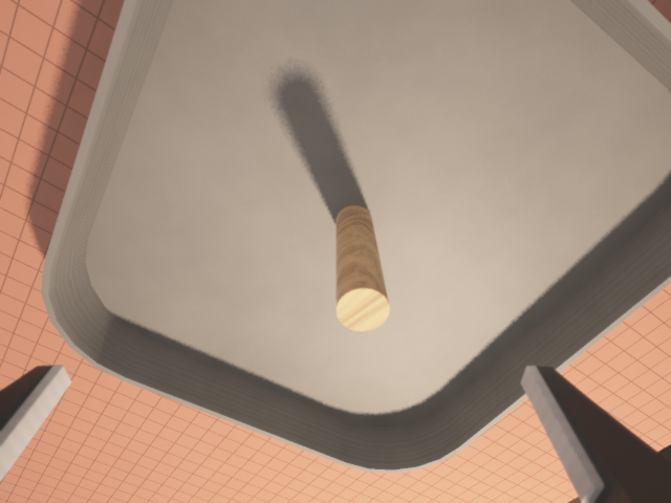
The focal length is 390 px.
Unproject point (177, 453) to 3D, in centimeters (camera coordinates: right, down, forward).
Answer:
(-12.5, 16.0, 31.0)

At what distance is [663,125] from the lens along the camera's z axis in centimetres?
18.4

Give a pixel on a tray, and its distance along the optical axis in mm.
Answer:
[402,127], 185 mm

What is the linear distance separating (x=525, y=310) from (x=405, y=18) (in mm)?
175

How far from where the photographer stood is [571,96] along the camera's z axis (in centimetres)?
17.8

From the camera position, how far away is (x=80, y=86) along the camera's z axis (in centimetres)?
17.9

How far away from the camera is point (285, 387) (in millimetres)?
269

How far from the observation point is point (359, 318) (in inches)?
5.65

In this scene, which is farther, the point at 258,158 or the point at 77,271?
the point at 77,271

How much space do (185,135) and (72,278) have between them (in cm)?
10.1

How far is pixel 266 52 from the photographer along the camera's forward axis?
17.0 cm

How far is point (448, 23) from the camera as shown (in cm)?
16.4

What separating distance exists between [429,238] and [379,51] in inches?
3.80

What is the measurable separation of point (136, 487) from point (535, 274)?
1.172 ft

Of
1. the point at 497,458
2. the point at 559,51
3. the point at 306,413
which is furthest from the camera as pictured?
the point at 497,458

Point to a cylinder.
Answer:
[359, 271]

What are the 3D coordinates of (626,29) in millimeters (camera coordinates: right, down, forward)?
(113, -86, 152)

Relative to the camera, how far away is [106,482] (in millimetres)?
329

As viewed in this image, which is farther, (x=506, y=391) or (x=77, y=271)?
(x=506, y=391)
